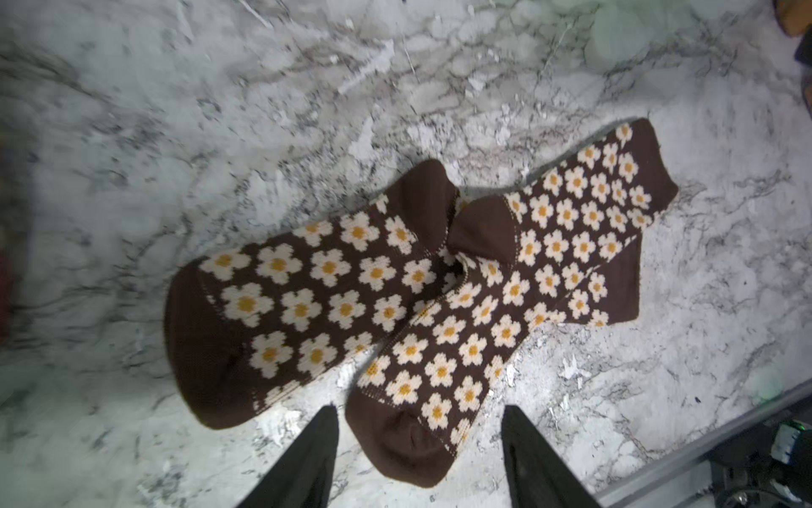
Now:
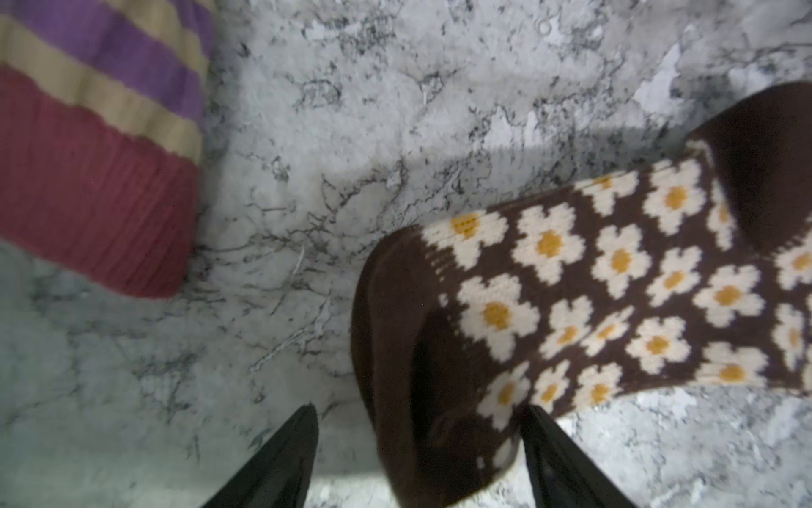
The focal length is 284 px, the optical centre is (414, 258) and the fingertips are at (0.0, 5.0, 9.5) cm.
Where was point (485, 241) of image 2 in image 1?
[236, 266]
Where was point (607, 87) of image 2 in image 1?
[329, 148]
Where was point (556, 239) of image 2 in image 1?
[282, 261]
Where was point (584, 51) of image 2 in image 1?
[307, 127]
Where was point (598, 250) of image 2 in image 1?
[312, 264]
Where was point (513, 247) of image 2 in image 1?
[256, 267]
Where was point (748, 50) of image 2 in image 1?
[416, 115]
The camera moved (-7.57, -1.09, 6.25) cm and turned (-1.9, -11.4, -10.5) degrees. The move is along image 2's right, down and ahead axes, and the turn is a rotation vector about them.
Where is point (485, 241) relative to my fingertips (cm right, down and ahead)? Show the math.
In image 1: (236, 266)
Lens distortion: small
With the camera's turn undone = (236, 266) rotated by (1.9, 11.4, 10.5) degrees = (309, 232)
Shift in x = 309 - 485 = -176 px
Pixels from centre = 309 - 414 = -105 px
Depth = (focal length * move right - pixels from centre * move ahead) / shift = (284 * (-7.57) - (-105) * 6.25) / (-176) = (-2149.88 - (-656.25)) / (-176) = -1493.63 / (-176) = 8.5 cm
Right of the camera = (x - centre x) * depth / focal length = (485 - 414) * 8.5 / 284 = 2.1 cm
Down from the camera = (y - centre y) * depth / focal length = (241 - 258) * 8.5 / 284 = -0.5 cm
From the fingertips = (right, down, depth) - fingertips = (2.1, -0.5, 8.5) - (0.0, 5.0, 9.5) = (2.1, -5.5, -1.0) cm
Between the fingers? no
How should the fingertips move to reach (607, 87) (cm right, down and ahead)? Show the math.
In image 1: (329, 148)
Lens distortion: small
With the camera's turn undone = (329, 148) rotated by (1.9, 11.4, 10.5) degrees = (408, 132)
Shift in x = 408 - 607 = -199 px
Pixels from centre = 408 - 414 = -6 px
Depth = (focal length * move right - pixels from centre * move ahead) / shift = (284 * (-7.57) - (-6) * 6.25) / (-199) = (-2149.88 - (-37.5)) / (-199) = -2112.38 / (-199) = 10.6 cm
Right of the camera ≈ 7.2 cm
Down from the camera ≈ -6.0 cm
From the fingertips = (right, down, depth) - fingertips = (7.2, -6.0, 10.6) - (0.0, 5.0, 9.5) = (7.2, -11.0, 1.1) cm
Between the fingers? no
